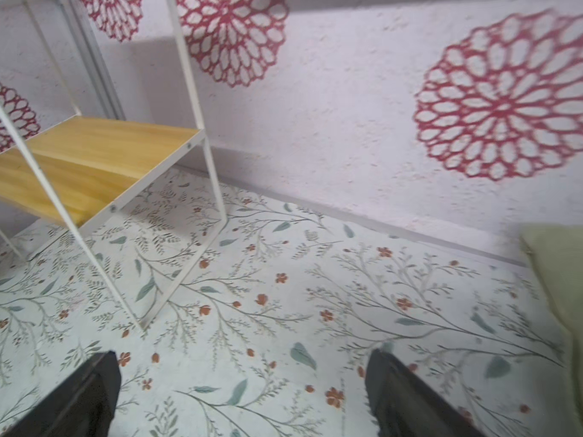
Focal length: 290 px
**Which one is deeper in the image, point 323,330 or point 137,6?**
point 137,6

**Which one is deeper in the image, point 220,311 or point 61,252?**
point 61,252

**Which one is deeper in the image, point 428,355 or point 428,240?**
point 428,240

